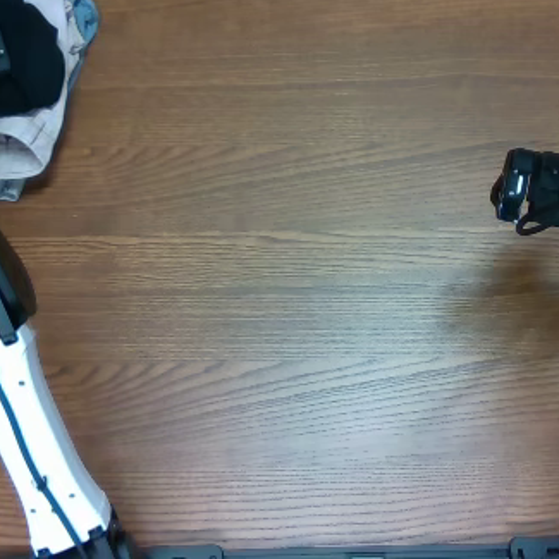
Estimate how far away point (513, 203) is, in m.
0.729
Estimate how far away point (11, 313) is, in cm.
63.2
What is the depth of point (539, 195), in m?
0.707
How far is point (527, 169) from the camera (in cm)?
72.6
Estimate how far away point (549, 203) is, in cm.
70.9
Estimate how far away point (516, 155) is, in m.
0.724
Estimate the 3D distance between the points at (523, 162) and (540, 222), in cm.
6.0
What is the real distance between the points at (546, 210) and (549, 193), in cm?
1.6
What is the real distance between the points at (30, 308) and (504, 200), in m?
0.427
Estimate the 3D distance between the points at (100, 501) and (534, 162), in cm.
49.8
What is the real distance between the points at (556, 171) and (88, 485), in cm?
50.6
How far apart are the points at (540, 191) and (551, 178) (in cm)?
1.6
